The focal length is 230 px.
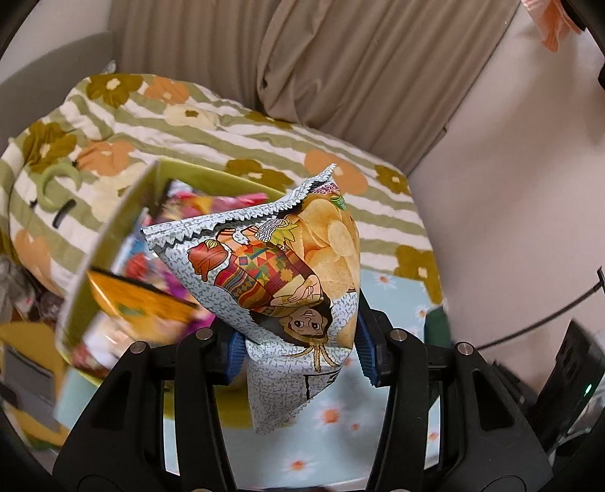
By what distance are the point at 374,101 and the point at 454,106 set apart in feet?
1.637

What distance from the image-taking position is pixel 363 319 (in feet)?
0.287

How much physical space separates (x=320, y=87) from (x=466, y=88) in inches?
34.15

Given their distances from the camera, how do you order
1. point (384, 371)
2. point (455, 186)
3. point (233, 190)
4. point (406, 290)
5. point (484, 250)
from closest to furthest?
point (384, 371)
point (233, 190)
point (406, 290)
point (484, 250)
point (455, 186)

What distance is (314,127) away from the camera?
128.8 centimetres

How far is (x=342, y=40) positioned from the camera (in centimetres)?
86.1

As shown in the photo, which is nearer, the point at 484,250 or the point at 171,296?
the point at 171,296

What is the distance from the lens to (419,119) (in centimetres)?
116.2

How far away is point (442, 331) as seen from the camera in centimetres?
15.5

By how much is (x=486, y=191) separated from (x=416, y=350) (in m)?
1.116

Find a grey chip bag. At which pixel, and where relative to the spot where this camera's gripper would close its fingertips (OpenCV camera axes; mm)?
(280, 276), offset (-6, -20, -57)

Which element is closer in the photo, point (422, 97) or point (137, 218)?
point (137, 218)

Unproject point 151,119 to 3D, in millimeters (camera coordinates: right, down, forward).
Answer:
(-632, -474, 745)

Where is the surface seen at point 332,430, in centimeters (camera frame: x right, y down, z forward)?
(4.8, 30.3, 25.5)

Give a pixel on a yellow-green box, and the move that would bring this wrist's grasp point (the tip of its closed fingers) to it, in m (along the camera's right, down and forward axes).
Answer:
[114,227], offset (-0.229, -0.040, 0.086)

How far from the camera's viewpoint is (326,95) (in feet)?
3.574

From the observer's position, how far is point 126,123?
27.75 inches

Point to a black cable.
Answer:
[530, 328]

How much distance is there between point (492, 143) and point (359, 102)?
76.6cm

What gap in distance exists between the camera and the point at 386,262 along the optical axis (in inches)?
31.18
